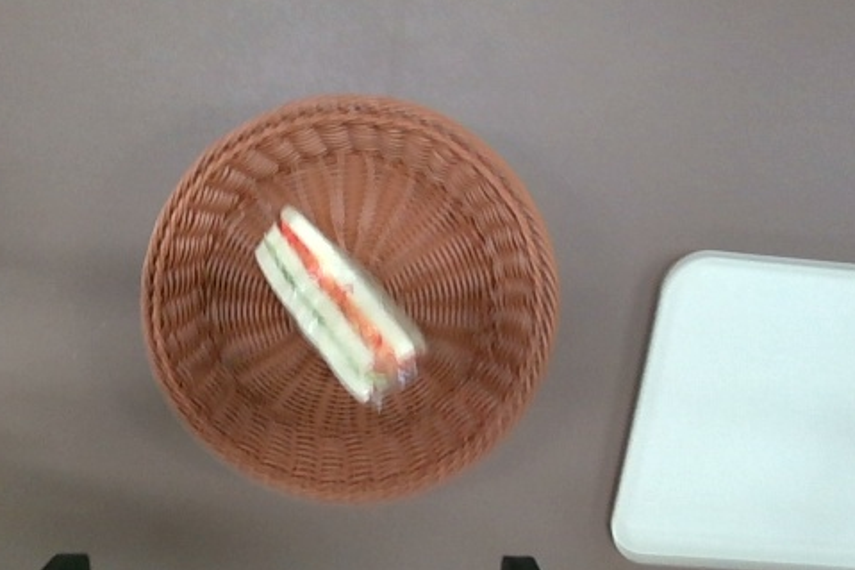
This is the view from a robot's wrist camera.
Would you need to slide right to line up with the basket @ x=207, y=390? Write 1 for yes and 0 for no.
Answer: 0
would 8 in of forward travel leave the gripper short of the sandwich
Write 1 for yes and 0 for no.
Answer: 1
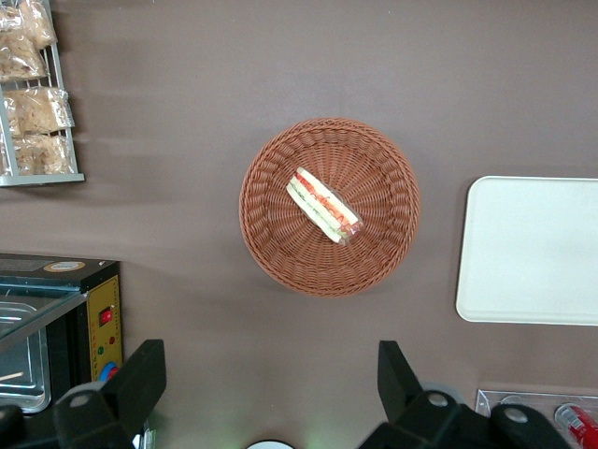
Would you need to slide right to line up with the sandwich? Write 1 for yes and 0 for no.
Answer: 1
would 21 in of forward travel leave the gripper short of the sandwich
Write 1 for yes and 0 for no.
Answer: 0
